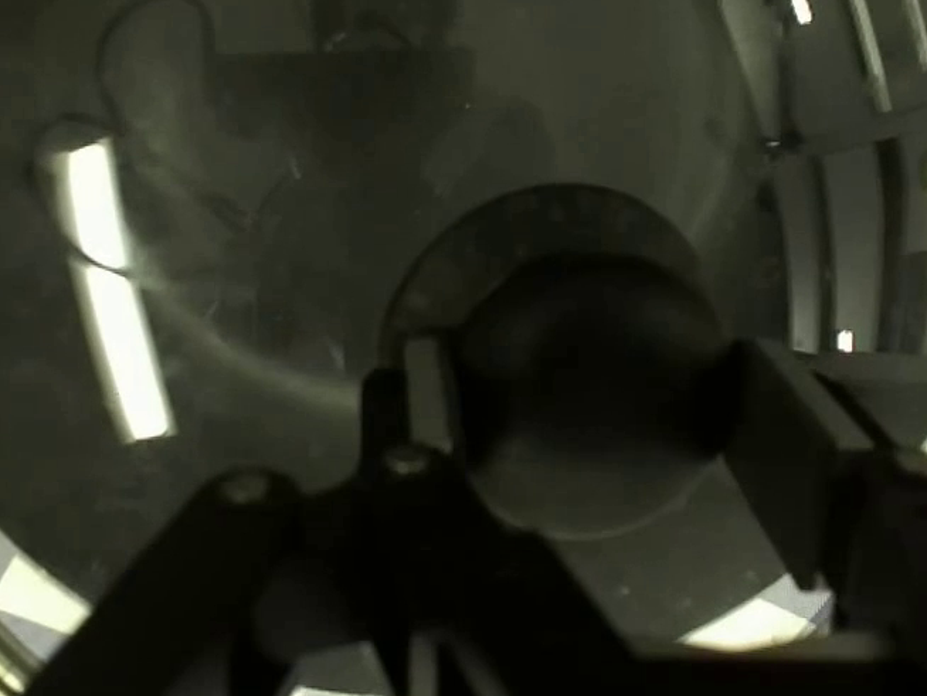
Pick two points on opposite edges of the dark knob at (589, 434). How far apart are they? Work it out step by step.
Actual span ≈ 4.5 cm
Edge pixels: (589, 253), (589, 537)
Span in the image = 537 - 253 = 284 px
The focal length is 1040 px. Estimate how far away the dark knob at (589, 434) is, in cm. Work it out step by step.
Depth = focal length · actual span / span in the image = 1040 · 4.5 / 284 = 16.5 cm
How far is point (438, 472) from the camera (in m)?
0.123
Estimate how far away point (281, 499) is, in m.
0.116
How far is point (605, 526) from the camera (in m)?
0.163
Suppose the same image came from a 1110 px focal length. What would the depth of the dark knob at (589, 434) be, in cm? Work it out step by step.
Depth = focal length · actual span / span in the image = 1110 · 4.5 / 284 = 17.6 cm
